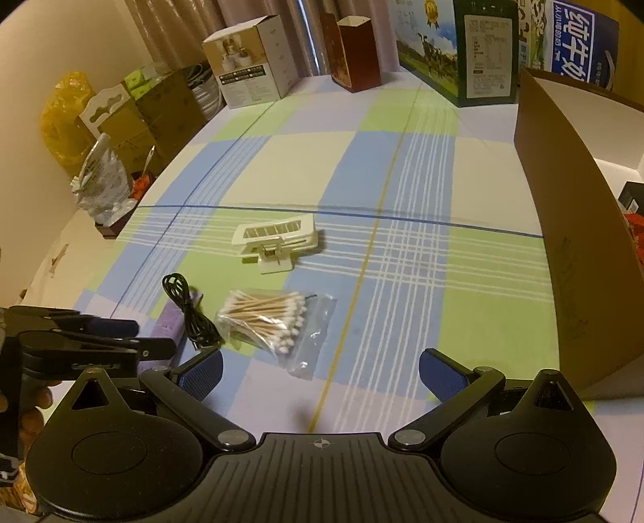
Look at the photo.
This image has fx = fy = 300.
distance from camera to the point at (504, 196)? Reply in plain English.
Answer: 28.0 centimeters.
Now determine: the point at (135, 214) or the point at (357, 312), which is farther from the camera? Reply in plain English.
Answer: The farther one is the point at (135, 214).
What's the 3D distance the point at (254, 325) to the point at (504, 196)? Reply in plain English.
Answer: Close to 28.9 centimeters.
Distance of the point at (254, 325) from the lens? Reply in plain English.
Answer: Its depth is about 24.1 centimeters.
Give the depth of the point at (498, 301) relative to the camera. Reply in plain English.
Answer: Depth: 22.1 centimeters.
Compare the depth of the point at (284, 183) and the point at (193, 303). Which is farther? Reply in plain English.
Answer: It would be the point at (284, 183).
